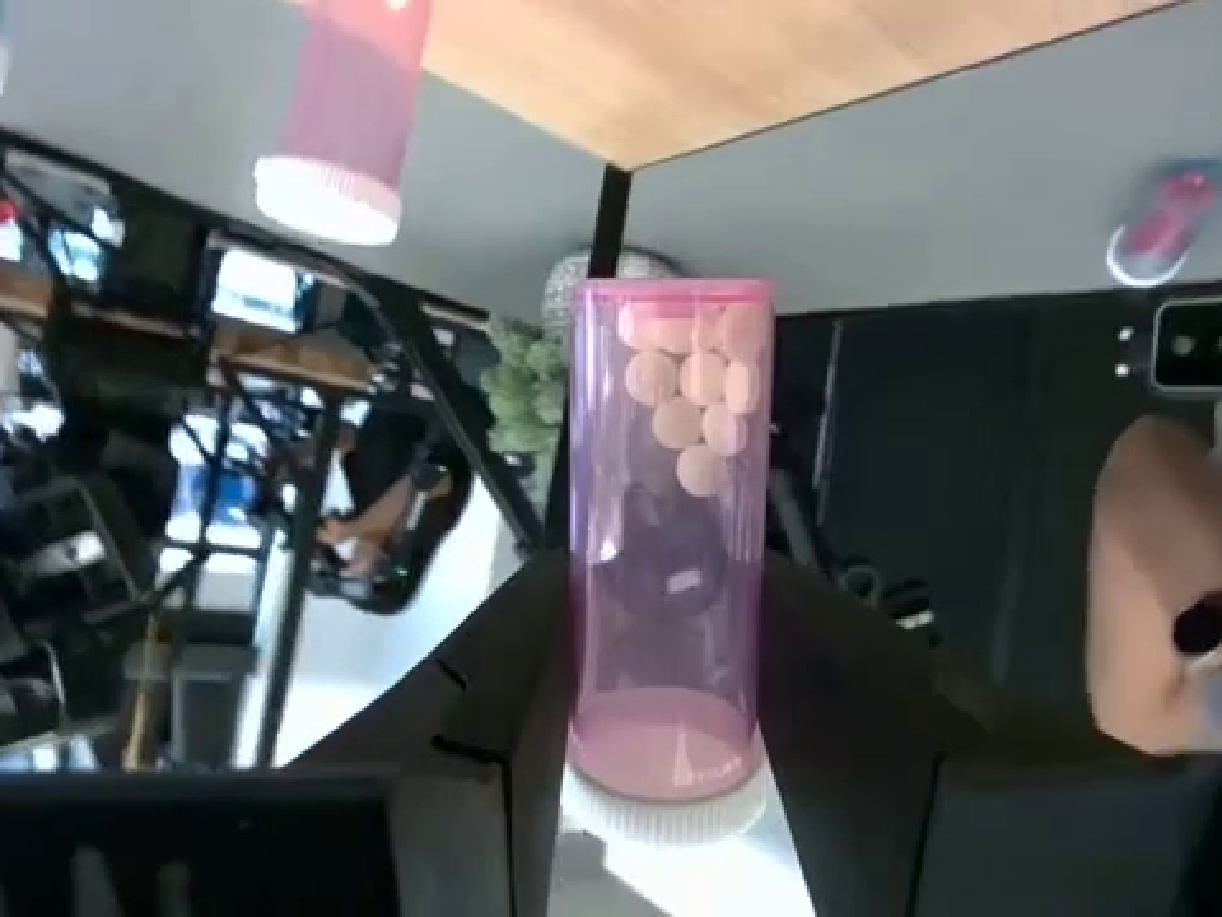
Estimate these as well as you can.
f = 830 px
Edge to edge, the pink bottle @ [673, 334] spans 21 millimeters.
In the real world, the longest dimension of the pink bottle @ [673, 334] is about 61 millimeters.
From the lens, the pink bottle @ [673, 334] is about 85 millimeters away.
